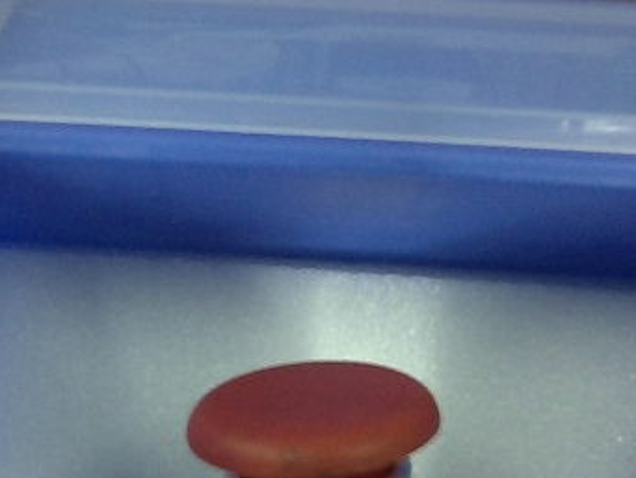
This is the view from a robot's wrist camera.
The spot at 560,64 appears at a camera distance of 14.7 cm.
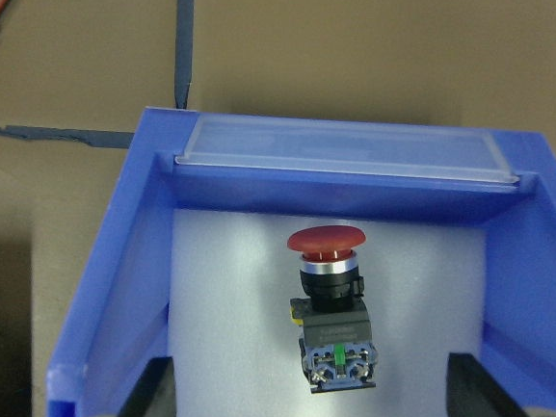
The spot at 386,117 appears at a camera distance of 27.4 cm.
